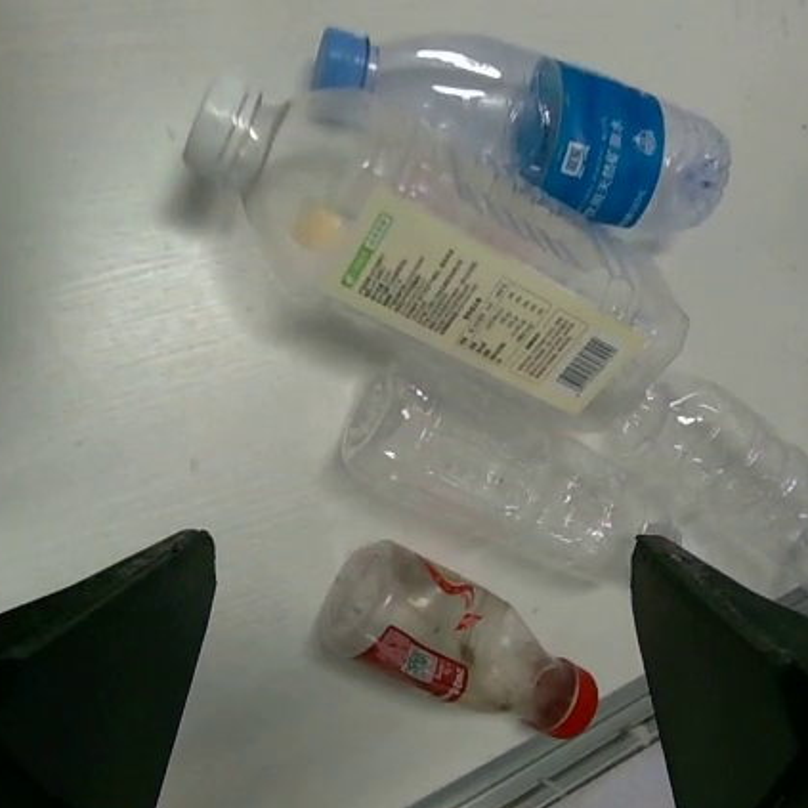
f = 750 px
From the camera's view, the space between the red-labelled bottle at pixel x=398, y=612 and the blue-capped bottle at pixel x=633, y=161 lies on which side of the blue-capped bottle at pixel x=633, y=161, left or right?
left
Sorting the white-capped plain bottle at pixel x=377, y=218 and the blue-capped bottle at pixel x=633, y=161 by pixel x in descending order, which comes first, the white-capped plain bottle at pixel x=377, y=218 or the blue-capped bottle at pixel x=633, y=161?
the blue-capped bottle
